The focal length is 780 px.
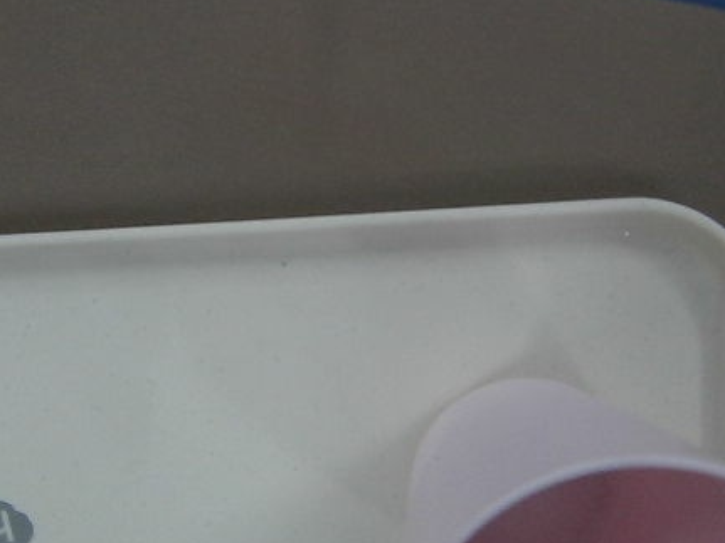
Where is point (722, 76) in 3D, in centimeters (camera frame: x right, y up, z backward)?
(8.9, 4.8, -19.7)

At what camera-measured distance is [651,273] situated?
20.2 cm

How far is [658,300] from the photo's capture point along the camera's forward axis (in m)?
0.203

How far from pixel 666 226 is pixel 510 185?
39mm

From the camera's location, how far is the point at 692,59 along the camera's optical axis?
0.644 ft

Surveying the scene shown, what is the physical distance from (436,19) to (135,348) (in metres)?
0.113

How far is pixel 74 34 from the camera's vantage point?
0.191 meters

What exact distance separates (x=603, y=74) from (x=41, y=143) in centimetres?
14.2

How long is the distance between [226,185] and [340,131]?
32 millimetres

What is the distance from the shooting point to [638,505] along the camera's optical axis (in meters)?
0.201

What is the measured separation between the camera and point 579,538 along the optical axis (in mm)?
206

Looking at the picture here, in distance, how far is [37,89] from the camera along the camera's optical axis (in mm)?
193

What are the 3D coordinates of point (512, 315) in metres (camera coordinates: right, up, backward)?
(0.038, -0.011, -0.202)

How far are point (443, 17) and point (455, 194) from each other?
0.044 meters

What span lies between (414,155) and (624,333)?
7.0cm

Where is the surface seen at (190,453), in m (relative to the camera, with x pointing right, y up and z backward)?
(-0.045, -0.048, -0.204)

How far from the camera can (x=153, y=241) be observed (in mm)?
192

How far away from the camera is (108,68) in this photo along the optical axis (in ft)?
0.631
